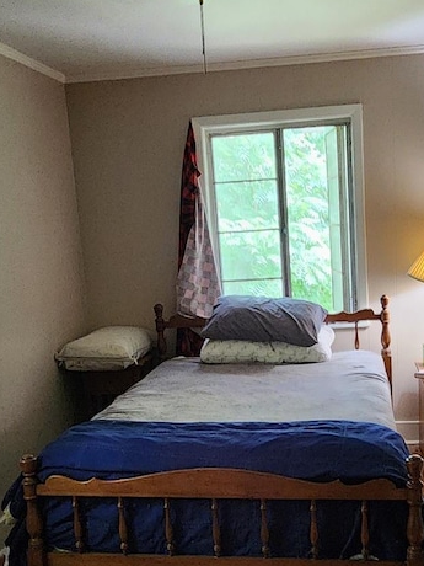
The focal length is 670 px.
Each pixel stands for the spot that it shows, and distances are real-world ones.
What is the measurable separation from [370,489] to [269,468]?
35 cm

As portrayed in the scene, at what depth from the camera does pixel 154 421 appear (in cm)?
272

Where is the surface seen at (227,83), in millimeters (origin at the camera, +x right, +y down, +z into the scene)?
(100, -1171, 4148)

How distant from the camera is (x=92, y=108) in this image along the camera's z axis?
4285 mm

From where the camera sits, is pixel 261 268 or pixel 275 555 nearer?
pixel 275 555

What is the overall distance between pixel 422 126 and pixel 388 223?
0.57 meters

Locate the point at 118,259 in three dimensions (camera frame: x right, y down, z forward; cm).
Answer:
(-59, -14, 431)

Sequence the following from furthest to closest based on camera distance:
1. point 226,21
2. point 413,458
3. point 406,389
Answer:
point 406,389
point 226,21
point 413,458

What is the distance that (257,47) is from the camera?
12.4 feet

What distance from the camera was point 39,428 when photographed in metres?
3.57

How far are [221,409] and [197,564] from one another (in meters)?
0.76

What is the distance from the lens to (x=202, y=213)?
4127 millimetres

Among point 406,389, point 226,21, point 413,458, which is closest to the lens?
point 413,458

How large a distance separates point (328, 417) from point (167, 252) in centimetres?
193

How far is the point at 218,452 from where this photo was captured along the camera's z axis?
7.57ft

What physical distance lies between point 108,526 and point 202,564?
1.19 ft

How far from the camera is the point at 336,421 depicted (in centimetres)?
252

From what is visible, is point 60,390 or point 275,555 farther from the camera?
point 60,390

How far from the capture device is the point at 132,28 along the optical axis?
10.9 ft

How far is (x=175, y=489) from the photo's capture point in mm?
2209

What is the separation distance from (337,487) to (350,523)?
0.55 feet

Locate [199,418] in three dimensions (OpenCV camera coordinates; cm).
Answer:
(-5, 56, 272)

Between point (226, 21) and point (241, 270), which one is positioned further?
point (241, 270)
